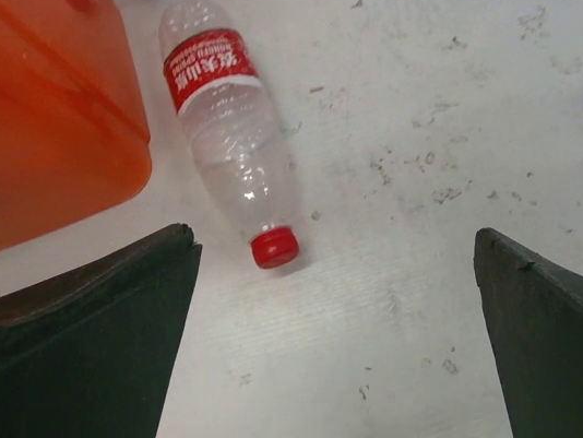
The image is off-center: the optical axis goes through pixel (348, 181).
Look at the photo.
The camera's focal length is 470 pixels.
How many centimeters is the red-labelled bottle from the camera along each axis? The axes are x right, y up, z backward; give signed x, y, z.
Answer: (-9.1, 5.6, -34.6)
